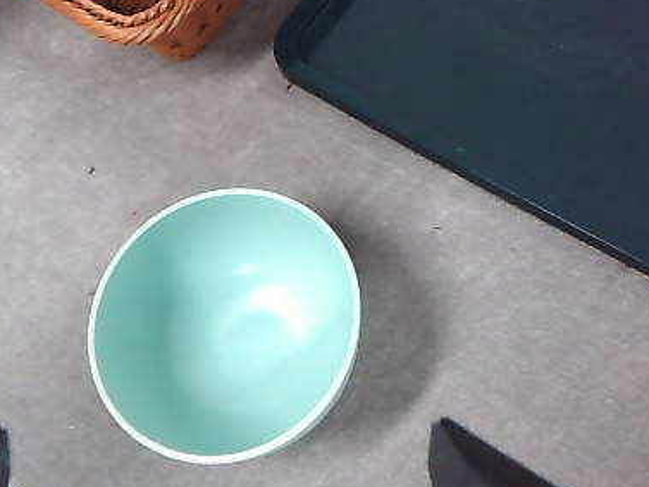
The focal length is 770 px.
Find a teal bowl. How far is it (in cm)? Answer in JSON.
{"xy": [226, 314], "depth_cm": 38.3}
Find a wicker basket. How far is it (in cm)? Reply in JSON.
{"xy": [173, 4], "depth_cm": 39.4}
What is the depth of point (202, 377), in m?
0.37
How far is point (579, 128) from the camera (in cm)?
35.8
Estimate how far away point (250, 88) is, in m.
0.43
